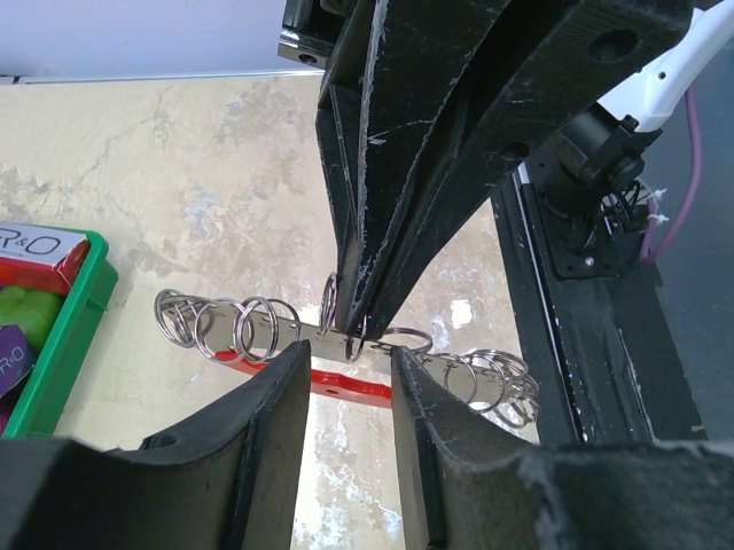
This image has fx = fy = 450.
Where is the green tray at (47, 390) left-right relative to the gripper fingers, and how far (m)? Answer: 0.278 meters left
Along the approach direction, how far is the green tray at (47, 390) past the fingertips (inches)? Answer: 4.2 inches
